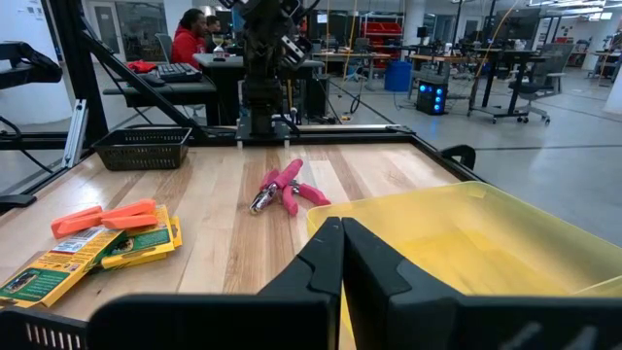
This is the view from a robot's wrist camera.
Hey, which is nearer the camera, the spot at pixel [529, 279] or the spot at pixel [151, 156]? The spot at pixel [529, 279]
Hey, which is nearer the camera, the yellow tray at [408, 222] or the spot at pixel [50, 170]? The yellow tray at [408, 222]
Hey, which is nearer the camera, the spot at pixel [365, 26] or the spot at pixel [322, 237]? The spot at pixel [322, 237]
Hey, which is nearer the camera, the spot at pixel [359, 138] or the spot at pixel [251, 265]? The spot at pixel [251, 265]
